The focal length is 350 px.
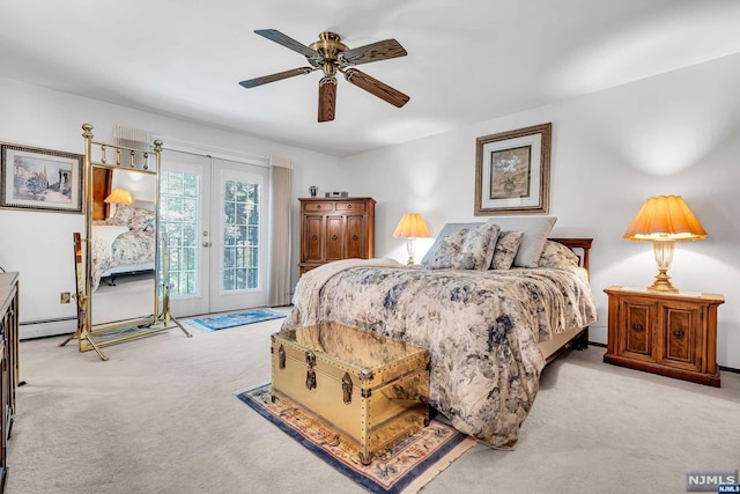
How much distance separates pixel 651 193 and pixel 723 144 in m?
0.55

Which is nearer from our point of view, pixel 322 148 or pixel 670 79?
pixel 670 79

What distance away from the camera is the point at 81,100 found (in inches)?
141

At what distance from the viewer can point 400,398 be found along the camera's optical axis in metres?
1.72

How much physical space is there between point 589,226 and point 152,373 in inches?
157

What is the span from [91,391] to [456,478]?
7.37ft

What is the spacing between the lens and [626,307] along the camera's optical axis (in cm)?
276

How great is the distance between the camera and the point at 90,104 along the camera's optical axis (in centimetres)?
363

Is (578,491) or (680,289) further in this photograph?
(680,289)

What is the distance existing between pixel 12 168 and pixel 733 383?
621 centimetres

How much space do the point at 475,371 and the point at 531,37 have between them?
7.51 ft

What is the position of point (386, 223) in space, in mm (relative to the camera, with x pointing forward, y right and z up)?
(5258, 253, 349)

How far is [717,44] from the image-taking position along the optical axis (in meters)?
2.53

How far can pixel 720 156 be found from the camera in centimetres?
273

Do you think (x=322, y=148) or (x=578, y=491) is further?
(x=322, y=148)

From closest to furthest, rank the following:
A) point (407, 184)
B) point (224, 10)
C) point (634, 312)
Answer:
point (224, 10)
point (634, 312)
point (407, 184)

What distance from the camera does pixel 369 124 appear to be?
14.0ft

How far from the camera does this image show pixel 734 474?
148 cm

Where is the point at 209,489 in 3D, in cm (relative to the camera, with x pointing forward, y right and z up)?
(135, -62, -94)

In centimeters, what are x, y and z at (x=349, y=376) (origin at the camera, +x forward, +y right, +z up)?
(158, -9, -59)

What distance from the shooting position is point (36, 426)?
1.78m

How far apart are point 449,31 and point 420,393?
2335 mm

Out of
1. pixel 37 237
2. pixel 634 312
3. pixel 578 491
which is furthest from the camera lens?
pixel 37 237
